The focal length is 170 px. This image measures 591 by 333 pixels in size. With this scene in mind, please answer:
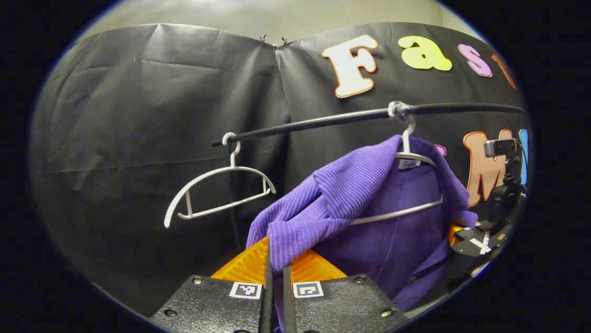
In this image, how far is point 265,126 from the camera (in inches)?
24.56

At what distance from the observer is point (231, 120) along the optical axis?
0.515m

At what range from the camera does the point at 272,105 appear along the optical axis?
669 mm

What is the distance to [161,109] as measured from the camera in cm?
33.5

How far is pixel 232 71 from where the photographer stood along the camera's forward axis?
542 millimetres

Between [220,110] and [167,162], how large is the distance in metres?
0.262

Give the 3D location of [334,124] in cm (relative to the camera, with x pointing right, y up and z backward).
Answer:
(6.5, 7.8, -26.4)

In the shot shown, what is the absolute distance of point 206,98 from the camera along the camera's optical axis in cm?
45.4

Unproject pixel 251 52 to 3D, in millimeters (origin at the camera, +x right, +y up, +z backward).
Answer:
(-199, 631, -635)

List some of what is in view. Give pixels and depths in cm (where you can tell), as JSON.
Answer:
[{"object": "empty white hanger", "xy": [220, 191]}, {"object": "black rail", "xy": [310, 124], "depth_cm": 27.7}, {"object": "stand", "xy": [448, 109]}, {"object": "purple ribbed cardigan", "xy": [390, 230]}, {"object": "black cloth wall", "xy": [141, 125], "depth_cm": 28.9}]

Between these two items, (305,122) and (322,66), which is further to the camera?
(322,66)

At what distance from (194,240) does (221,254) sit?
0.419 feet

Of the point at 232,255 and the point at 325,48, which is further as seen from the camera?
the point at 325,48

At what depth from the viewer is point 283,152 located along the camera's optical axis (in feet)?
2.209

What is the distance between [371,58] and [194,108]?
0.680m

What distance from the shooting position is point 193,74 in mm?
415

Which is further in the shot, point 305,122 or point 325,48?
point 325,48

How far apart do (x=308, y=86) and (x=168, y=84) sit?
57.8cm
